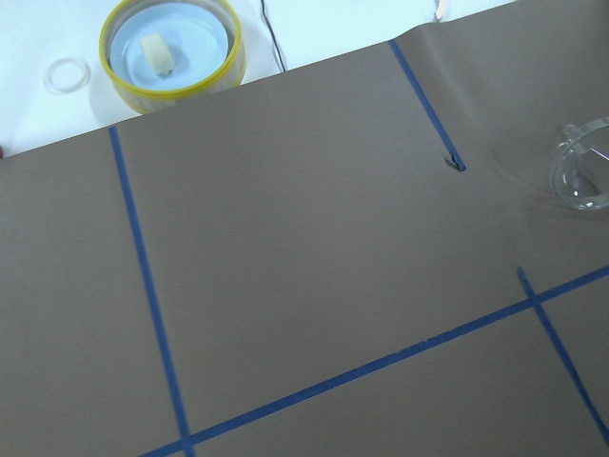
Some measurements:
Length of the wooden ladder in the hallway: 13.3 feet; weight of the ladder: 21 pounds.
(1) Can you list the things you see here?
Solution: A round container with a pale block in it, a small white ring, a clear glass vessel, a thin dark cord and blue tape lines on a brown surface.
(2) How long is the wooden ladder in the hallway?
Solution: The wooden ladder is 13.3 feet long.
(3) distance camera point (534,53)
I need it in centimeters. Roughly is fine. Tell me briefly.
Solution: It's 61 cm away.
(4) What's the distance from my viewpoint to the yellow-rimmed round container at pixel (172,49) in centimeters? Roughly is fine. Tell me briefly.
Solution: Estimated at 60 cm.
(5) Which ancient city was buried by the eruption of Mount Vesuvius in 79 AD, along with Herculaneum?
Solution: Pompeii
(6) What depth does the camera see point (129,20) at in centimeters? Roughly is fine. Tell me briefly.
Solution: 60 cm from the camera.
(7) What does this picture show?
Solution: It shows a brown tabletop marked with blue tape lines, with a few objects around its edges and a white area along the top.
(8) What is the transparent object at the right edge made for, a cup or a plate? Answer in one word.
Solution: Cup
